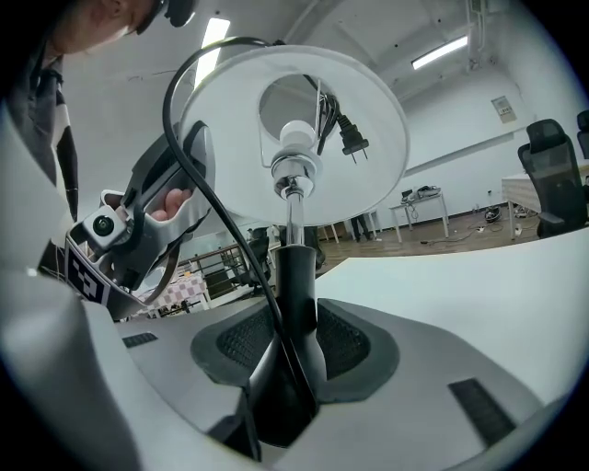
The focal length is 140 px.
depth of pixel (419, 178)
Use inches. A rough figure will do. 98
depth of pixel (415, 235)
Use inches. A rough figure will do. 90
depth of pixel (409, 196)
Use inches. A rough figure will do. 77
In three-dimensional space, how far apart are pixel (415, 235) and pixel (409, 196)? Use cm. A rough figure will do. 88
